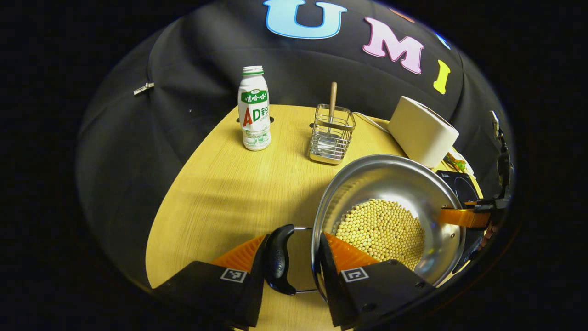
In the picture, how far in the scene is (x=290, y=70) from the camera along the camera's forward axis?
46.3 centimetres

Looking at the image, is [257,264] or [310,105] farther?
[310,105]

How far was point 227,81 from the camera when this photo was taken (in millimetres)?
435

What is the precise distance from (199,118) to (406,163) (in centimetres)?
74.2

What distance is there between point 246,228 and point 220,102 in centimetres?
56.9

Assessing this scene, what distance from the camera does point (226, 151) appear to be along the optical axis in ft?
0.96

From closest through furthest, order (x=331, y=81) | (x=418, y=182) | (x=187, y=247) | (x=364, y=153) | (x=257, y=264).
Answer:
1. (x=257, y=264)
2. (x=187, y=247)
3. (x=418, y=182)
4. (x=364, y=153)
5. (x=331, y=81)

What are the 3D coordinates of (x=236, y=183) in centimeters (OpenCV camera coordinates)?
(-10.3, 2.9, 23.9)

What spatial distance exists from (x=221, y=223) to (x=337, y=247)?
0.16m

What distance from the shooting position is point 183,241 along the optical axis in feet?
0.47

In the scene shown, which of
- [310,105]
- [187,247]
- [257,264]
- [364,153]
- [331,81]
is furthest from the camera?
[310,105]

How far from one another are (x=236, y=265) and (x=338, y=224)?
0.15 m

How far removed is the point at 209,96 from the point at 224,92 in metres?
0.07

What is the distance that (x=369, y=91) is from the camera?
529 millimetres

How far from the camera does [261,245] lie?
11.1 centimetres

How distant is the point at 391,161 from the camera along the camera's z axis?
20.2 cm

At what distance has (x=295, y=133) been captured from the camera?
375 millimetres

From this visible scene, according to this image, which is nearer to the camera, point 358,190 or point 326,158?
point 358,190

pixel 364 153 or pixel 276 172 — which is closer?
pixel 276 172

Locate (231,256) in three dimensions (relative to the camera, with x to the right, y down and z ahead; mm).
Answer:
(-49, 74, 84)

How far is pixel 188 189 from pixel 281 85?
1.767 feet

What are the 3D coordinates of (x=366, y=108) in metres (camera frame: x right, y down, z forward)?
(0.332, -0.326, 0.603)

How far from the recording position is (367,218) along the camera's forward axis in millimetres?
196
